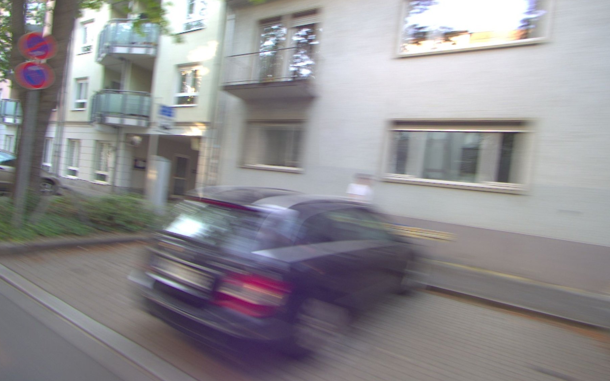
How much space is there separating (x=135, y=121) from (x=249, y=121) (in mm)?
5768

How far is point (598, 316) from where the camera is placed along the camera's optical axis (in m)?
4.95

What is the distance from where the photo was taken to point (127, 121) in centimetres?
1387

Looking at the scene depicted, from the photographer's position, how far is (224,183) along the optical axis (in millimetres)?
11528

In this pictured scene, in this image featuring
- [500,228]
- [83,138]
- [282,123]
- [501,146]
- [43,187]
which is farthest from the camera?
[83,138]

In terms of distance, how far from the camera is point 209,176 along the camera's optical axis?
39.0 ft

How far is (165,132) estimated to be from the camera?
944 cm

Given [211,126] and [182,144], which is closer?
[211,126]

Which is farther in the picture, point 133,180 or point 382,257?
point 133,180

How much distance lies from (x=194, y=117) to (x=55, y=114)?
6.65m

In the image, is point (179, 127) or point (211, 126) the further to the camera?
point (179, 127)

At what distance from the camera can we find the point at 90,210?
6.70m

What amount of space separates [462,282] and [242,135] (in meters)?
7.91

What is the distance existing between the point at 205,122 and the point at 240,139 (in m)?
1.75

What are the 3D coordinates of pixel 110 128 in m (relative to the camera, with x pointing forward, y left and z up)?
(14.96, 8.73, 2.68)

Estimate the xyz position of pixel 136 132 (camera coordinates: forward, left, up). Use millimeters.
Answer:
(14358, 7239, 2384)

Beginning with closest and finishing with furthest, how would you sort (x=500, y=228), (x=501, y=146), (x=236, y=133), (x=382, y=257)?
(x=382, y=257) < (x=500, y=228) < (x=236, y=133) < (x=501, y=146)

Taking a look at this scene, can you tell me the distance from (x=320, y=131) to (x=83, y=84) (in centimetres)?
1455

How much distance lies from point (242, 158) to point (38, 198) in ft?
19.9

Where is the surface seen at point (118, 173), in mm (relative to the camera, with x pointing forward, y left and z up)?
(14864, 8310, 748)

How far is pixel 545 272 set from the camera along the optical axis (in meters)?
6.70

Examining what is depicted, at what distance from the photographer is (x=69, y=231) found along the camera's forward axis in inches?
231

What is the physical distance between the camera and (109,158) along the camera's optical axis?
1521cm
